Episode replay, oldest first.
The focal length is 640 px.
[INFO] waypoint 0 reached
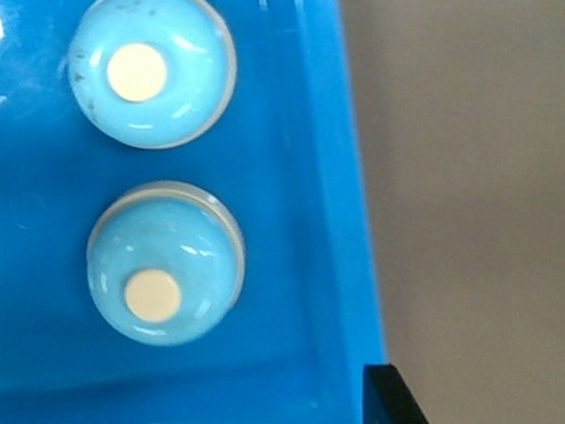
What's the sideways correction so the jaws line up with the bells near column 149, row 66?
Left: 11mm.
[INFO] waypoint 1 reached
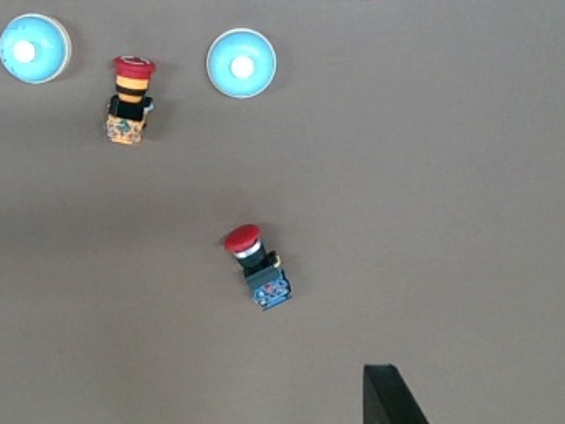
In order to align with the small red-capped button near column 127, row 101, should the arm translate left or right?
Left.
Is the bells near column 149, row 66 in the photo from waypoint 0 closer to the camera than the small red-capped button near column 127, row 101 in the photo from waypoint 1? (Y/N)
Y.
